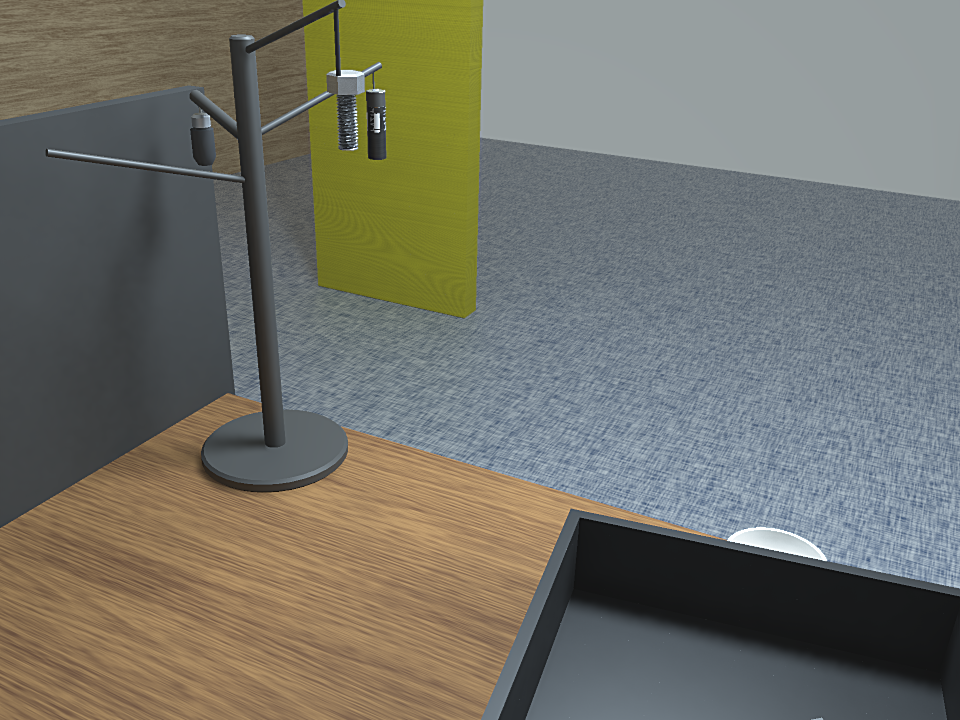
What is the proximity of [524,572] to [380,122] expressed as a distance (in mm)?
445

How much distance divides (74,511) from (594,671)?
501 mm

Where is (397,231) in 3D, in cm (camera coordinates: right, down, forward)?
(-26.8, -41.8, 298.3)

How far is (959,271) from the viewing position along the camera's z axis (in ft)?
11.60

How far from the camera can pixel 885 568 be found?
6.133 ft

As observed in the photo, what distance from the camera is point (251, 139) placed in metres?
0.80

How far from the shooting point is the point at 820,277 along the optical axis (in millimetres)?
3436

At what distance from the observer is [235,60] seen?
0.77 meters

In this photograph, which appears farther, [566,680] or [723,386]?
[723,386]

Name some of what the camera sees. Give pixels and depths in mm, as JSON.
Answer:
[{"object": "plug", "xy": [202, 139], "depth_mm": 861}]

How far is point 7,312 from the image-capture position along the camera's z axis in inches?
30.89

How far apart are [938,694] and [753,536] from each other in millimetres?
184

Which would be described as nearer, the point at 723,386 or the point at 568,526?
the point at 568,526

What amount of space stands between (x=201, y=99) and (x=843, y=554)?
1.60 m

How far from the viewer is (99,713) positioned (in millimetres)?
637

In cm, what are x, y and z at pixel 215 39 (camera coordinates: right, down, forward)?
(-124.4, -150.7, 431.2)

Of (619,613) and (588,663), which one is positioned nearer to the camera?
(588,663)

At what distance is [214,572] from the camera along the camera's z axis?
0.78 metres
